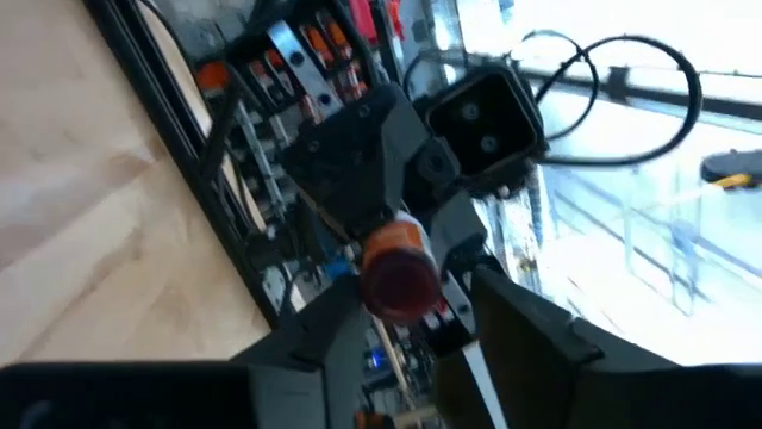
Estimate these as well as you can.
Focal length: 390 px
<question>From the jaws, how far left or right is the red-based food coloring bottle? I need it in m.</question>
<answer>left: 0.006 m</answer>
